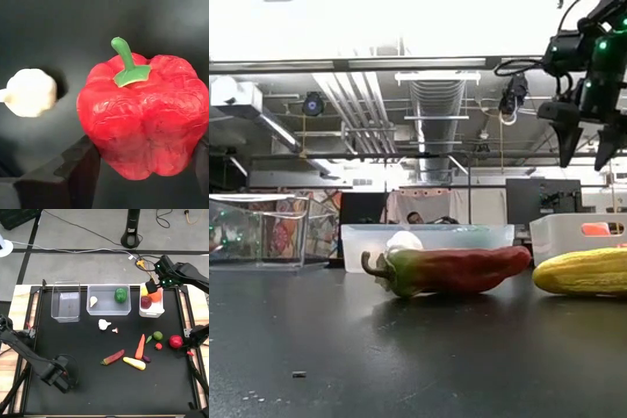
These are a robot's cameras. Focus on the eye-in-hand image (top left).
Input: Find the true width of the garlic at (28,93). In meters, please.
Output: 0.041 m.
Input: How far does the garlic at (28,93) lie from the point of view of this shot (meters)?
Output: 0.148 m.
